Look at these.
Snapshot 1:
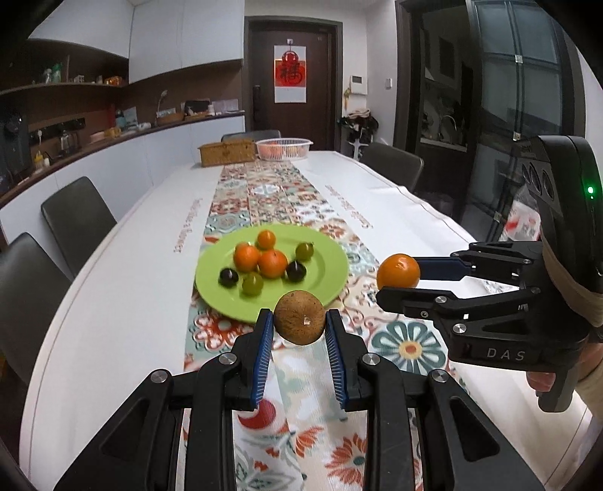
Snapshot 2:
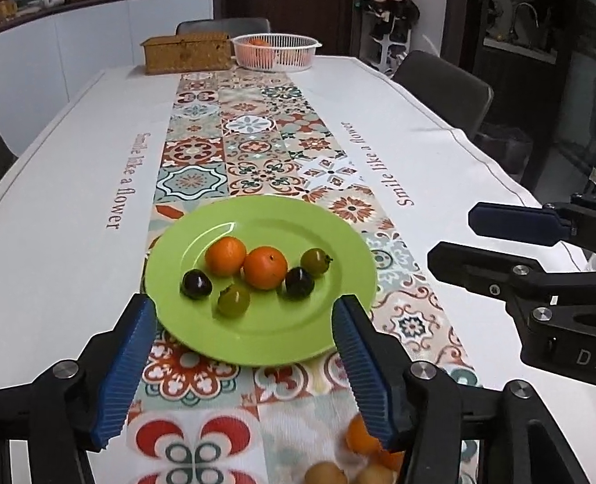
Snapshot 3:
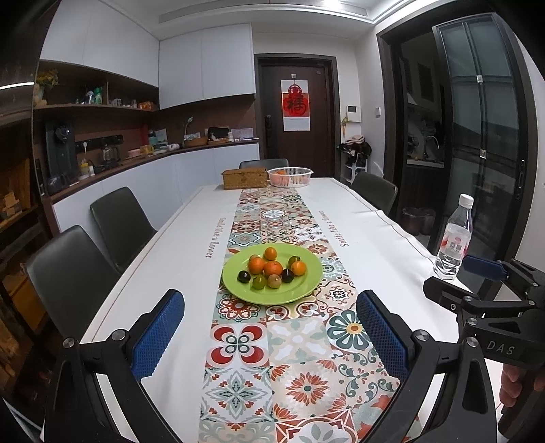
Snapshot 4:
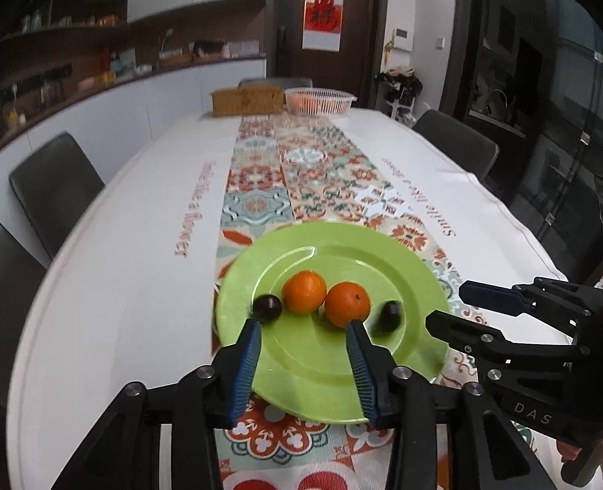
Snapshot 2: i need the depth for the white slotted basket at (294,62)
It's 92.1cm away.
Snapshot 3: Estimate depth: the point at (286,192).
Estimated at 105.8cm.
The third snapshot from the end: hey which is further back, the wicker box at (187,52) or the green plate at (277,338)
My answer is the wicker box.
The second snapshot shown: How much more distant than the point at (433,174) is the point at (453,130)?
13.4cm behind.
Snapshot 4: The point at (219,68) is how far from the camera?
Estimated at 134.8cm.
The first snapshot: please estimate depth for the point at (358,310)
It's about 27.9cm away.
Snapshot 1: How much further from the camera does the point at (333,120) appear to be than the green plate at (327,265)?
It's 177.9cm farther away.
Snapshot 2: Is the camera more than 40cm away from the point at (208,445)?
No.
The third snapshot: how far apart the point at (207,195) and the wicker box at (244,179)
That's roughly 22.8cm.
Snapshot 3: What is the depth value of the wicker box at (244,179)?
The depth is 115.6cm.
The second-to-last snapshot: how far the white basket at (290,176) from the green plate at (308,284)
It comes to 80.6cm.
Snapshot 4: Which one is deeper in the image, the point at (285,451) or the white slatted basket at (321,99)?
The white slatted basket at (321,99) sits farther back.
